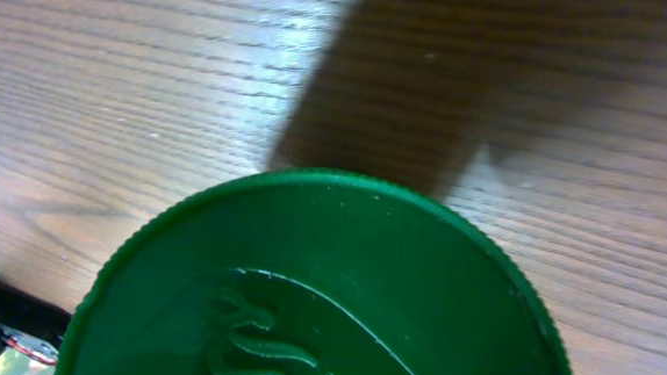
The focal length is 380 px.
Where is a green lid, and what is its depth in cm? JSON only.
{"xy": [309, 297], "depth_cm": 8.5}
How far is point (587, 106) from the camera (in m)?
0.083
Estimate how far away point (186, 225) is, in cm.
6.5
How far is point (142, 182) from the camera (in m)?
0.162
